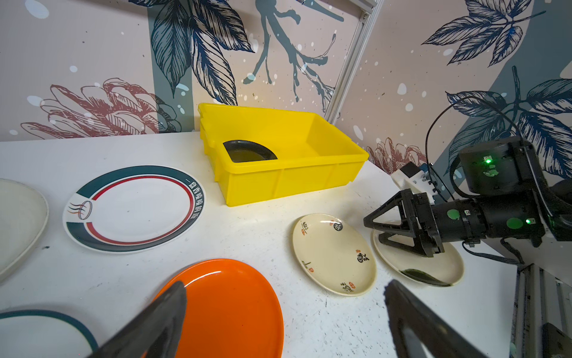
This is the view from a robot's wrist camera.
Prompt: Need depth of the yellow plastic bin at (x=288, y=182) from the camera. A rough figure will do. Reply in plain English.
Response: It's about 42 cm away.

Prompt: What's the depth of pixel (x=382, y=211) in this frame? A rough figure will do. Reply in plain English.
Response: Depth: 34 cm.

Prompt: Give the depth of the orange plate at (x=229, y=304) relative to the camera. A rough figure will do. Reply in plain English.
Response: I'd say 25 cm.

Prompt: I'm checking: pixel (x=135, y=174) further than 20 cm from the camera?
Response: Yes.

